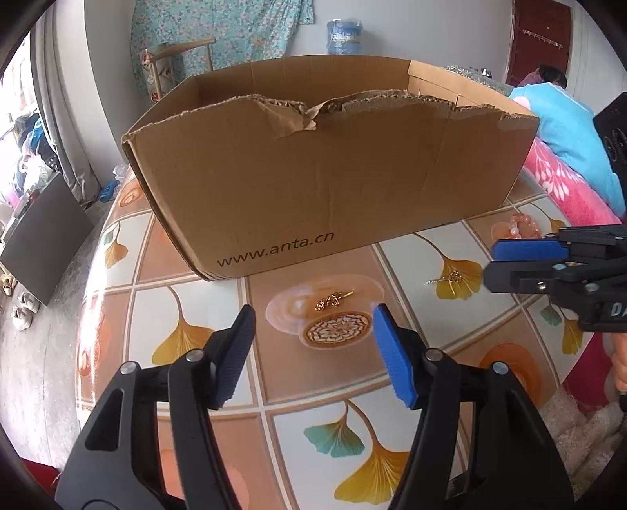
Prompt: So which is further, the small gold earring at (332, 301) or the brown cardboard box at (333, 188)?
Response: the small gold earring

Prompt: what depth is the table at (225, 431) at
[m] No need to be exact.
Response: 0.09 m

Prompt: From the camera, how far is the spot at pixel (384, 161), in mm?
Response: 117 mm

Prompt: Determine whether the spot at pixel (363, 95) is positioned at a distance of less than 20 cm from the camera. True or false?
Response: true

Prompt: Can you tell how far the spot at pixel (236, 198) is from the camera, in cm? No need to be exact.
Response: 11 cm

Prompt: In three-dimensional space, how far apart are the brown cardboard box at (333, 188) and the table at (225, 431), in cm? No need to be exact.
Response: 14 cm

